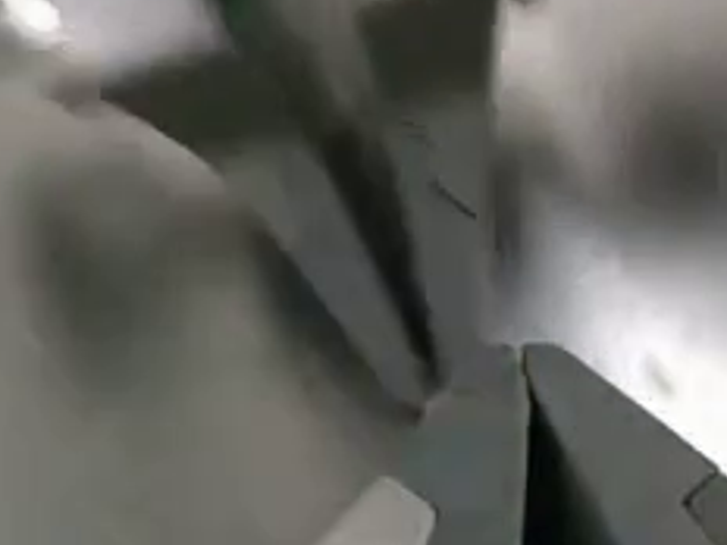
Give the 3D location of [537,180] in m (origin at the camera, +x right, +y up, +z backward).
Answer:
(0.033, 0.018, -0.194)

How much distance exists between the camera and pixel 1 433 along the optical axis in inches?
7.61

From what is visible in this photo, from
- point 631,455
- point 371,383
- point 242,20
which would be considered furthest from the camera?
point 371,383

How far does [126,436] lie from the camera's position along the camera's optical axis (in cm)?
18.8

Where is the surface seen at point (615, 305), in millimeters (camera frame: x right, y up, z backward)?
(45, -6, -180)

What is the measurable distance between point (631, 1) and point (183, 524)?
13.4cm

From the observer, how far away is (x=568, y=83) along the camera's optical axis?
0.658ft

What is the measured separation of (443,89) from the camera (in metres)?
0.162

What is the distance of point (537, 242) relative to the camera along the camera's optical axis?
7.40 inches

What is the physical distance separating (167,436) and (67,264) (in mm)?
43

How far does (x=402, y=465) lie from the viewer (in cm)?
7.6

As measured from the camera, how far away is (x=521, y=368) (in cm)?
9.7

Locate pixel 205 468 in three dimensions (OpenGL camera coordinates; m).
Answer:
(-0.028, -0.034, -0.183)

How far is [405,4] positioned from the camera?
0.511ft

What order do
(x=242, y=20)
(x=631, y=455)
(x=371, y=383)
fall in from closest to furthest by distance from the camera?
1. (x=631, y=455)
2. (x=242, y=20)
3. (x=371, y=383)

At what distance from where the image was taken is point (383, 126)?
0.545 feet

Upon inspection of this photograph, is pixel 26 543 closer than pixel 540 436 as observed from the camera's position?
No

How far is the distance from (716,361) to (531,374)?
9.0 cm

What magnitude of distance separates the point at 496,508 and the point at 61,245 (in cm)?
15.7

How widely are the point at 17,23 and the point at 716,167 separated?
4.96 inches

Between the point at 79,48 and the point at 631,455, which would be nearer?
the point at 631,455

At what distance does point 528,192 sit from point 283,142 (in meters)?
0.053
